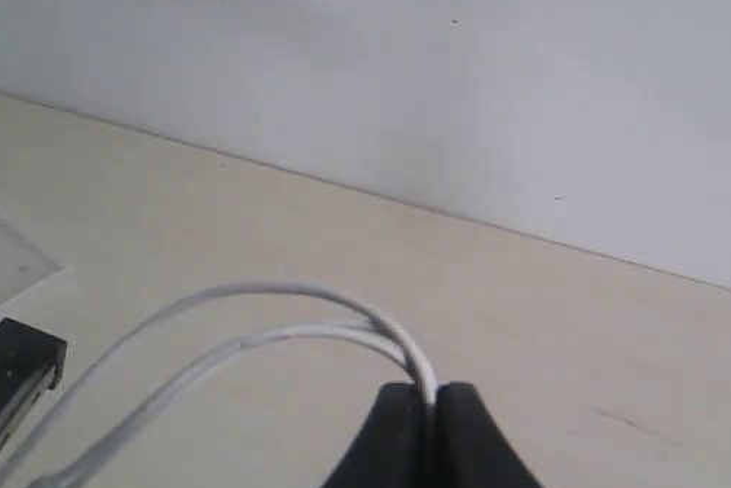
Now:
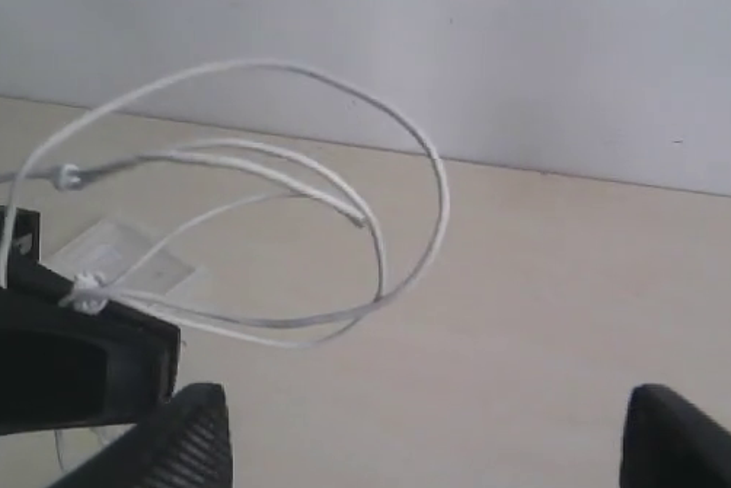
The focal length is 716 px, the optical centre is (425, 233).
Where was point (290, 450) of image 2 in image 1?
[146, 465]
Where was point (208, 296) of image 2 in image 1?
[77, 297]
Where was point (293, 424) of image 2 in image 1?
[152, 438]
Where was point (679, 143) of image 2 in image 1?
[560, 200]
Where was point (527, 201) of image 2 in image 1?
[416, 237]
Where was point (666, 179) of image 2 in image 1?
[545, 232]
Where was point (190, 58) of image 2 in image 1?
[88, 51]
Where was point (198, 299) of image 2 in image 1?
[65, 299]
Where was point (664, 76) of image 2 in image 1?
[553, 137]
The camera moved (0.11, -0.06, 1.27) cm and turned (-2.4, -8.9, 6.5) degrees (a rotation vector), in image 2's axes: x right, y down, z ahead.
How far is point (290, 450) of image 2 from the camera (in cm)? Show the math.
Same point in image 1: (146, 465)
Lens distortion: small
Without the rotation = (146, 465) rotated by (2.4, 8.9, -6.5) degrees = (295, 445)
Parallax in x = 295 − 290 = 5 px, too small to triangulate
Depth ≈ 43.7 cm
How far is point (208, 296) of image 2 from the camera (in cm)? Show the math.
Same point in image 1: (77, 297)
Lens distortion: small
Without the rotation = (77, 297) rotated by (2.4, 8.9, -6.5) degrees = (214, 294)
Parallax in x = 214 − 208 = 6 px, too small to triangulate
Depth ≈ 52.9 cm
